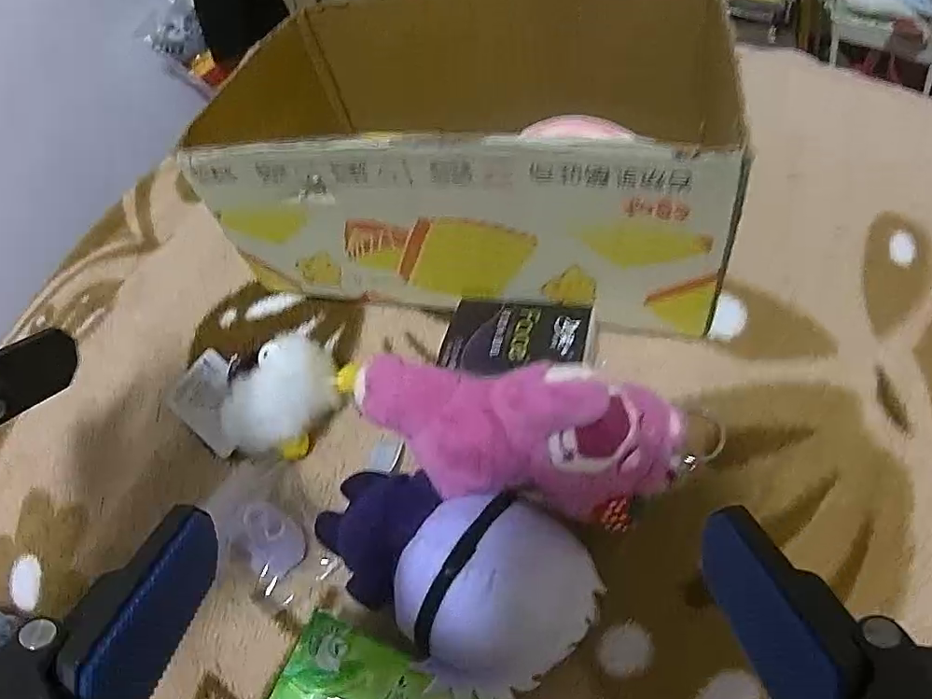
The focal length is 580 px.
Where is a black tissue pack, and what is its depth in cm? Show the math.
Position in the image: (521, 332)
Endpoints: (445, 335), (589, 343)
Apparent span = √((589 - 445)² + (343 - 335)²) = 144 px
Actual span ≈ 6.3 cm
Distance = focal length · actual span / apparent span = 580 · 6.3 / 144 = 25.4 cm
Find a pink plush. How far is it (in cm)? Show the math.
Position in the image: (517, 433)
Endpoints: (359, 409), (681, 458)
Apparent span = √((681 - 359)² + (458 - 409)²) = 326 px
Actual span ≈ 11.7 cm
Distance = focal length · actual span / apparent span = 580 · 11.7 / 326 = 20.8 cm
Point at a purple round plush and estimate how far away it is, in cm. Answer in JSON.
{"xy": [481, 582], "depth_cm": 17.0}
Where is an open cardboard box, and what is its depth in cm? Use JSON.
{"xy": [462, 211], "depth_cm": 21.8}
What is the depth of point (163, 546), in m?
0.084
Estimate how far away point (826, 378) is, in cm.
22.1
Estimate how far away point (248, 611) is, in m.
0.222
